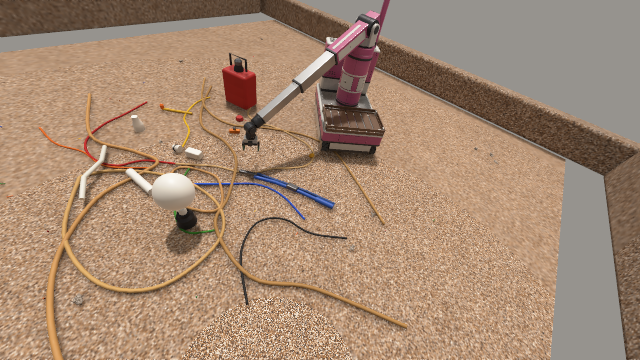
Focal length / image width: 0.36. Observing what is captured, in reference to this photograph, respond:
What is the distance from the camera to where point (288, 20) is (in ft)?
14.327

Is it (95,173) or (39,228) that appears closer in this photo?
(39,228)

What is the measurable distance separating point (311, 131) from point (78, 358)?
206.0 centimetres

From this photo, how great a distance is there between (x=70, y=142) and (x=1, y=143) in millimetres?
389

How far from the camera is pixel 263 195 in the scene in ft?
5.755

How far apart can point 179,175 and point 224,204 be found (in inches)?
16.21

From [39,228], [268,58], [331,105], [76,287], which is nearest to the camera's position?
[76,287]

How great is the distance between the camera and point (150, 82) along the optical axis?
248.9 cm

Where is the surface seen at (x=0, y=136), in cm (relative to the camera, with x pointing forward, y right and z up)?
(172.4, -228.7, 31.1)

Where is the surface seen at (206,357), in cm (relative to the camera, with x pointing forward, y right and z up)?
(109.1, -51.4, -80.4)

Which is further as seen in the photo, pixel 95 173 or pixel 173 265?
pixel 95 173

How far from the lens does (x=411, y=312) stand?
1.371 meters

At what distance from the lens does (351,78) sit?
206.8 cm

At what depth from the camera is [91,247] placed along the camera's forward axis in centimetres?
132.5

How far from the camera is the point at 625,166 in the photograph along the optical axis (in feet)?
7.984

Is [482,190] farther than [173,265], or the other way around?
[482,190]

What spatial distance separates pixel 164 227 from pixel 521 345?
7.138 ft

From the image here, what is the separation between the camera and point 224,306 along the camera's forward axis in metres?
1.239

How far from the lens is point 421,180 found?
2152mm

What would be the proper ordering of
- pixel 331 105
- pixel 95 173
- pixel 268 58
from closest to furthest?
1. pixel 95 173
2. pixel 331 105
3. pixel 268 58

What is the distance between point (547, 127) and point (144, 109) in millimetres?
4268

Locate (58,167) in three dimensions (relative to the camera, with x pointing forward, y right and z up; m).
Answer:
(1.631, -1.771, 0.085)

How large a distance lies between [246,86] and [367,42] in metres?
1.136
